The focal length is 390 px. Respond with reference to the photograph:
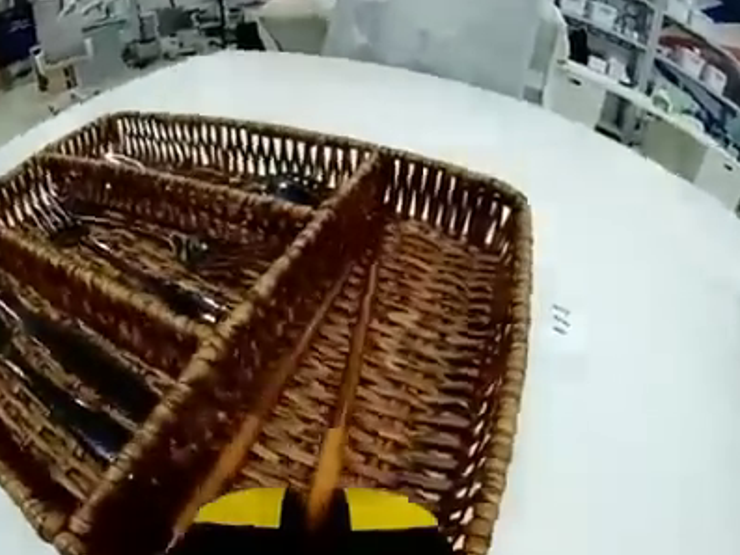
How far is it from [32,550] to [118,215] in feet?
0.700

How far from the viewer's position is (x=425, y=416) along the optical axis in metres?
0.153

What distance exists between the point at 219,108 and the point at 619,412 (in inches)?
18.19

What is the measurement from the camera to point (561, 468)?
149 mm

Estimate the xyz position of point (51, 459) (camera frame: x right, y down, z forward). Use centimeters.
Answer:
(-13.2, 7.5, 11.2)

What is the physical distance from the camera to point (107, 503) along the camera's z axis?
7.8 centimetres

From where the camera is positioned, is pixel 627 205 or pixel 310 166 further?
pixel 627 205

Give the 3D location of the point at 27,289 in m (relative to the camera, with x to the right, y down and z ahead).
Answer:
(-0.205, 0.002, 0.172)

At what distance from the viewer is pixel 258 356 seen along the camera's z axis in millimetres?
144

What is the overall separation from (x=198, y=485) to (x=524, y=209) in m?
0.207

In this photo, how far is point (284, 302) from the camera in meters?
0.152

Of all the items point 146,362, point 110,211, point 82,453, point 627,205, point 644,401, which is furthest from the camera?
point 627,205

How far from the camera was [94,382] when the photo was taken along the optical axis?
0.143m

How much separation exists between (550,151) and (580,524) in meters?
0.389

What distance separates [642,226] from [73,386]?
46.3 centimetres

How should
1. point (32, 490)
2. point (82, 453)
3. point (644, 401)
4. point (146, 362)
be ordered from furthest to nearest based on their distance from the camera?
point (644, 401) → point (146, 362) → point (82, 453) → point (32, 490)

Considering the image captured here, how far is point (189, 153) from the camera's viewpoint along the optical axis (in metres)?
0.273

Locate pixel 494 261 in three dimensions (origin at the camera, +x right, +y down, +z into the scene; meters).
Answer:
(0.075, -0.010, 0.228)

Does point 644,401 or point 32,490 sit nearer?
point 32,490

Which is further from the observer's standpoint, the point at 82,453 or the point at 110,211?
the point at 110,211

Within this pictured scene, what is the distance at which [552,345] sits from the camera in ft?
0.656

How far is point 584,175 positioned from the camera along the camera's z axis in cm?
37.8

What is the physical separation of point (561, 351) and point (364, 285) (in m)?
0.115
